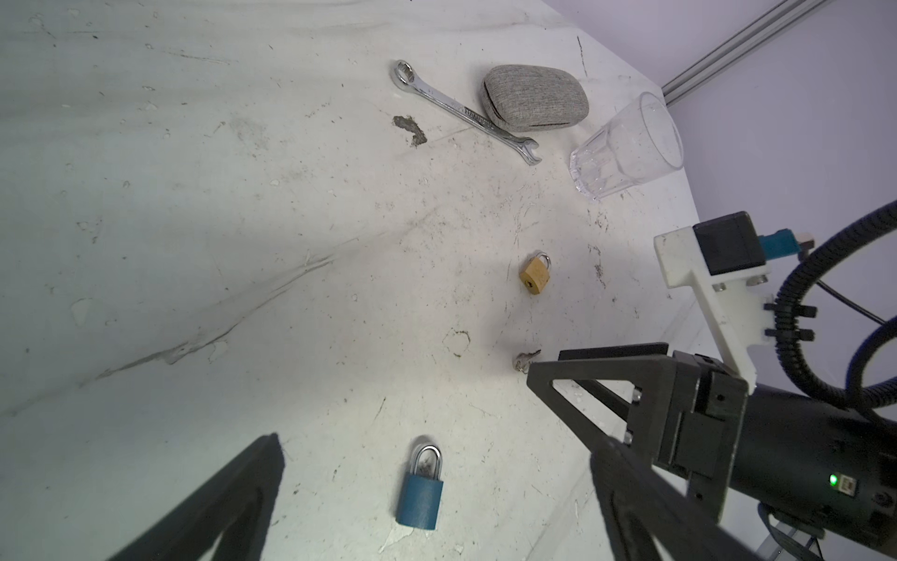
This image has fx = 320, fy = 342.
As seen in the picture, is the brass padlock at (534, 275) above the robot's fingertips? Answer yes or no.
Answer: Yes.
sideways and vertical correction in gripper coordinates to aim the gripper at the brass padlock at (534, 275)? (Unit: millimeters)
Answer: 88 millimeters right, 40 millimeters down.
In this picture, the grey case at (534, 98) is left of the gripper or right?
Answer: Right.
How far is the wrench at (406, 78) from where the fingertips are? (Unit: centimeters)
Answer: Around 27.9 centimeters.
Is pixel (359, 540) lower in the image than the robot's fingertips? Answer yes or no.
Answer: Yes.
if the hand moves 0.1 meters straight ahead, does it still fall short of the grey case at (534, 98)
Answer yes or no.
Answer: Yes.
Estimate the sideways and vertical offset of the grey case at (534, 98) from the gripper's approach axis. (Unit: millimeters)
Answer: 97 millimeters right, 95 millimeters up.
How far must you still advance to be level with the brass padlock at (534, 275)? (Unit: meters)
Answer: Around 0.194 meters.
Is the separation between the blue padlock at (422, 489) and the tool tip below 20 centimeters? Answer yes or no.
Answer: Yes.
